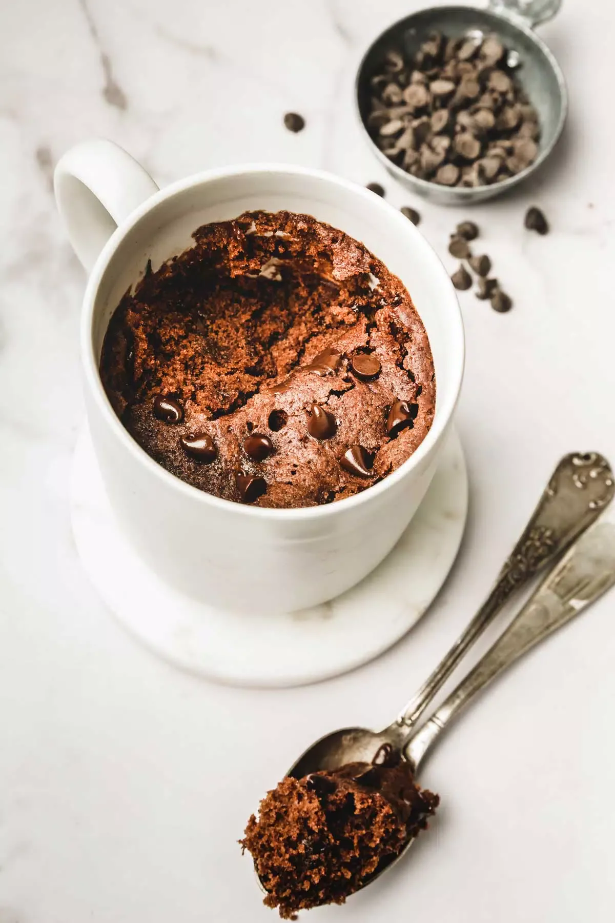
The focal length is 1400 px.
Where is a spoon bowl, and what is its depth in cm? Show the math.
Pixel: (342, 749)
Edge pixels: (286, 774), (401, 729)
Span in the image = sqrt((401 - 286)^2 + (774 - 729)^2) = 123 px
True span: about 3.3 cm
Distance from the camera = focal length * true span / span in the image = 1400 * 3.3 / 123 = 37.6 cm
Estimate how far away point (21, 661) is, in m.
0.383
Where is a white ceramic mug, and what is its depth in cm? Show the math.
Pixel: (191, 513)
Edge pixels: (183, 181), (309, 605)
Span in the image = sqrt((309 - 183)^2 + (605 - 181)^2) = 442 px
True span: about 10.2 cm
Distance from the camera = focal length * true span / span in the image = 1400 * 10.2 / 442 = 32.3 cm
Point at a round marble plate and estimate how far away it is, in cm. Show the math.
Pixel: (275, 633)
Edge pixels: (101, 595), (442, 583)
Span in the image = sqrt((442 - 101)^2 + (595 - 583)^2) = 341 px
True span: about 9.0 cm
Distance from the camera = focal length * true span / span in the image = 1400 * 9.0 / 341 = 37.0 cm
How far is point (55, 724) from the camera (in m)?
0.377
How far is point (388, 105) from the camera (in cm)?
44.8
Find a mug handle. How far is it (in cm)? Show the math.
Pixel: (98, 194)
Edge pixels: (84, 267), (111, 141)
Span in the image = sqrt((111 - 84)^2 + (267 - 141)^2) = 129 px
True span: about 3.0 cm
Distance from the camera = focal length * true span / span in the image = 1400 * 3.0 / 129 = 32.6 cm
